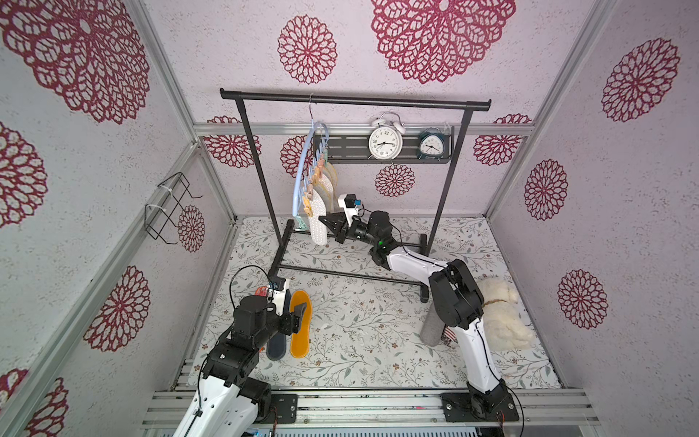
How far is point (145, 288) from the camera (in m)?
0.752
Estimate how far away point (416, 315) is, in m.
0.938
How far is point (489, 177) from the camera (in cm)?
113.0
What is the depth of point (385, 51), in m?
0.785
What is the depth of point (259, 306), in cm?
56.9
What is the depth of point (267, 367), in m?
0.829
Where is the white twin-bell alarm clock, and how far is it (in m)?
(385, 140), 0.893 m
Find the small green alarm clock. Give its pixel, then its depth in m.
(432, 146), 0.915 m
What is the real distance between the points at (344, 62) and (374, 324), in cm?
82.5
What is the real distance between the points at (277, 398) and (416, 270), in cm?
53.6
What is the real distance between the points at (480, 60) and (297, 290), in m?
0.941
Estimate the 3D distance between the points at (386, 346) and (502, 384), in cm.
32.9
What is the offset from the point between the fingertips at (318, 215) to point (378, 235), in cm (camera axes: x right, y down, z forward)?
17.8, 6.3, -7.7
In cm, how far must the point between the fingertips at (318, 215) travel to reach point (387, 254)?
24.9
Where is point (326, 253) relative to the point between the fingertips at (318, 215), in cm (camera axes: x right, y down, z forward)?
0.4, 12.9, 26.3
